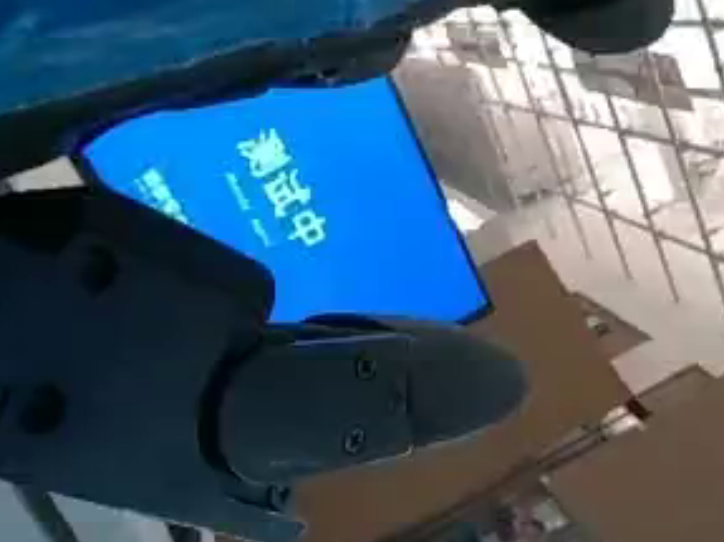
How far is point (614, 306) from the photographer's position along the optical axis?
506.6 centimetres

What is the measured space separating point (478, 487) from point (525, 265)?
3.324 ft

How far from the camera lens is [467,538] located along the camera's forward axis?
3.658 metres

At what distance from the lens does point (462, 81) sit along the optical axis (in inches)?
228.58

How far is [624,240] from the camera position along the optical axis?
5.319 m

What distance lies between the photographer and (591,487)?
346.1cm

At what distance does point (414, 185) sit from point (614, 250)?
14.242ft

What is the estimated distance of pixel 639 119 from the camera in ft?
16.396

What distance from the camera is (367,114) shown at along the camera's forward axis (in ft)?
3.869

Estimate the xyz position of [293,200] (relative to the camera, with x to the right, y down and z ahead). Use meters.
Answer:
(-0.078, -0.083, 1.191)

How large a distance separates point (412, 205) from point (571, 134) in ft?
14.827

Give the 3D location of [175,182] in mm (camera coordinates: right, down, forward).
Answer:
(-207, -100, 1149)

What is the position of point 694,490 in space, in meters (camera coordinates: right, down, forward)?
(1.140, 0.752, 3.274)

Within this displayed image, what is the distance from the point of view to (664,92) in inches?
183.45

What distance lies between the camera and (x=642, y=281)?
5.195m
